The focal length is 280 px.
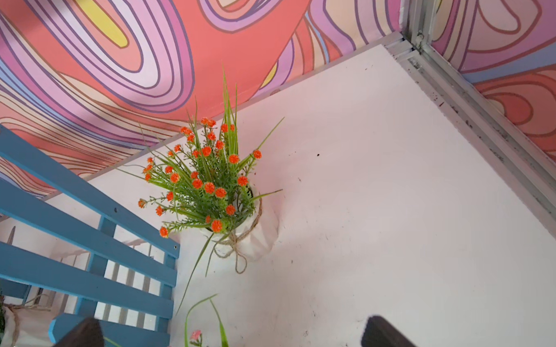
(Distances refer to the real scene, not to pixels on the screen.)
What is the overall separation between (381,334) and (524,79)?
1.381ft

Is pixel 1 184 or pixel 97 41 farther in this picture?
pixel 97 41

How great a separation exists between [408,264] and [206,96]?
0.42 metres

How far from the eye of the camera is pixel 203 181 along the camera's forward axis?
26.4 centimetres

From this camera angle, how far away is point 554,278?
0.974ft

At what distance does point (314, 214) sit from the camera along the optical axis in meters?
0.38

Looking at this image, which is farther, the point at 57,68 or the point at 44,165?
the point at 57,68

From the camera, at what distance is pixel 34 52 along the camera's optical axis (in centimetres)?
38.4

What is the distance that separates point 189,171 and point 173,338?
220 mm

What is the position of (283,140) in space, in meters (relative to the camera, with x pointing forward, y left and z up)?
(0.459, -0.005, 0.050)

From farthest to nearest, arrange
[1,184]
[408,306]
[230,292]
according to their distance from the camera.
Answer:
[230,292], [408,306], [1,184]

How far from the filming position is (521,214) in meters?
0.33

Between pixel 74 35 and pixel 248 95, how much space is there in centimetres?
30.7

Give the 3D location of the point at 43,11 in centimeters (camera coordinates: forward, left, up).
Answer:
(35.2, 34.0, 22.1)

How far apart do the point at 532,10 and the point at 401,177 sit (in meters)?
0.20

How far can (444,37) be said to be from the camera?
0.50 metres

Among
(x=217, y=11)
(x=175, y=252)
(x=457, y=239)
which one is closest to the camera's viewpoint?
(x=457, y=239)

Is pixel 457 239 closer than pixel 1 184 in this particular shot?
No

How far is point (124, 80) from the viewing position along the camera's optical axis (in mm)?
458

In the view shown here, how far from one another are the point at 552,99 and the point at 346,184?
23.2cm

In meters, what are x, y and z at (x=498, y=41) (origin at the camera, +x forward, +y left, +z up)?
(0.401, -0.275, 0.157)

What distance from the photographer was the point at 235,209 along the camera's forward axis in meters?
0.28

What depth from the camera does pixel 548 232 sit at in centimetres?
31.7
